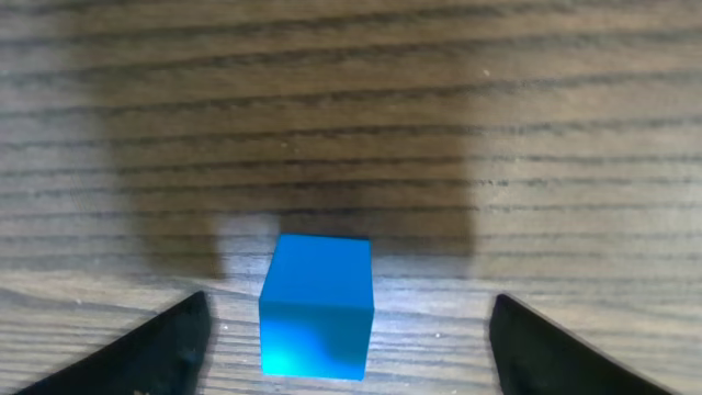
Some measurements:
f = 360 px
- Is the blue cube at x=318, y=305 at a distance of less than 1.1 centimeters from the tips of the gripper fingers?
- No
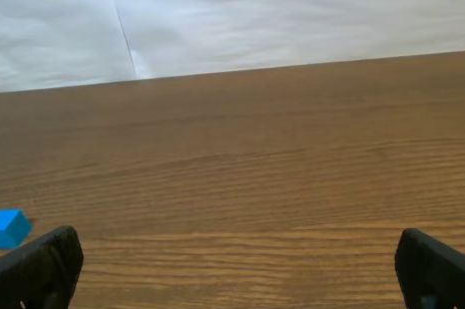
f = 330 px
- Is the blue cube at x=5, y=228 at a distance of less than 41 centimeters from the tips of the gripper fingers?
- Yes
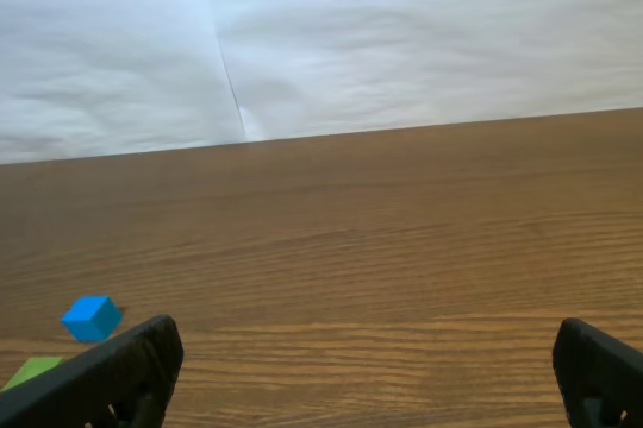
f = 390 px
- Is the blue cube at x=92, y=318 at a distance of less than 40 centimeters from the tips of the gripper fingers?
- Yes
